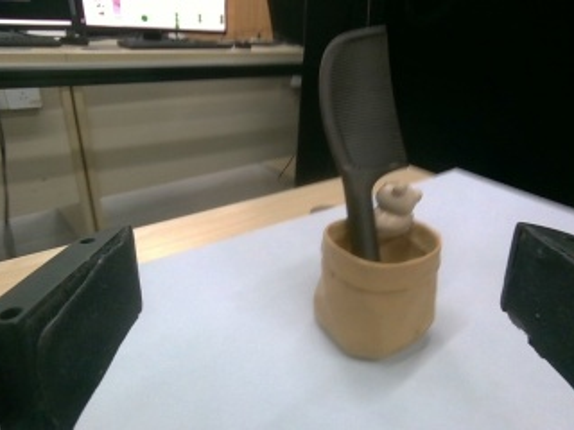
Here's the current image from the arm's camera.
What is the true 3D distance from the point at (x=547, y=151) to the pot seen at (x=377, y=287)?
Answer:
28.5 inches
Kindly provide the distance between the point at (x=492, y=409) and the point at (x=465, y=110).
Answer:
32.5 inches
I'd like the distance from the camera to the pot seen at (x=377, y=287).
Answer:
8.9 inches
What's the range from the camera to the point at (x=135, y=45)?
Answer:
52.1 inches
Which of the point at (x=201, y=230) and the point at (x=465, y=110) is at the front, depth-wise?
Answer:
the point at (x=201, y=230)
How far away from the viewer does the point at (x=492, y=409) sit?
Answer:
9.1 inches
